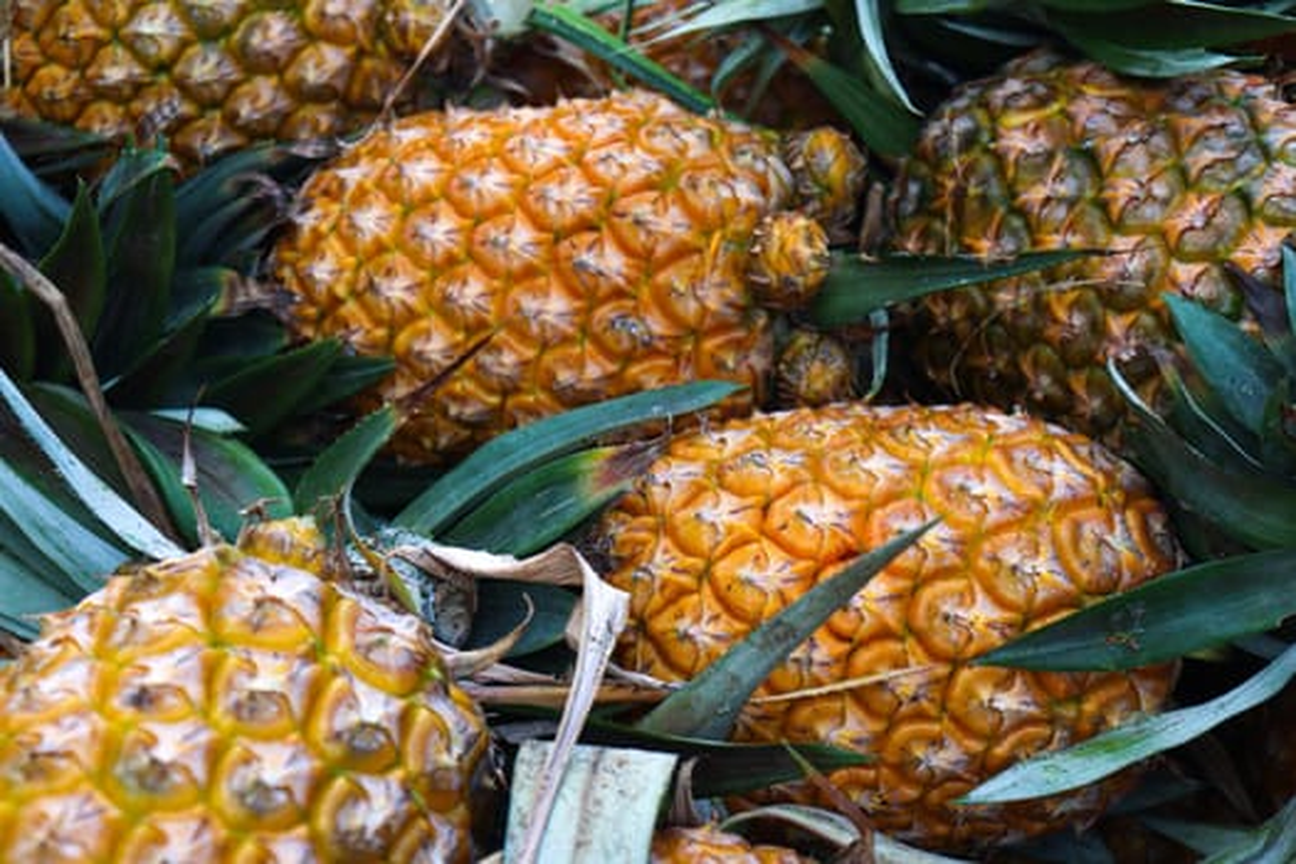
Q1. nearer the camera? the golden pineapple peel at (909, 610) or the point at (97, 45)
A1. The golden pineapple peel at (909, 610)

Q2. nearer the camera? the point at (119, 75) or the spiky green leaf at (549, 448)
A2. The spiky green leaf at (549, 448)

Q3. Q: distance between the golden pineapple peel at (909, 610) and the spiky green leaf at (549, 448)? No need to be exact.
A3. 11 centimetres

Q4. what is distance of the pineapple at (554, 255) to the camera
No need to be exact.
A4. 68 centimetres

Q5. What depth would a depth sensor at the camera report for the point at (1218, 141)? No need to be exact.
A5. 65 centimetres

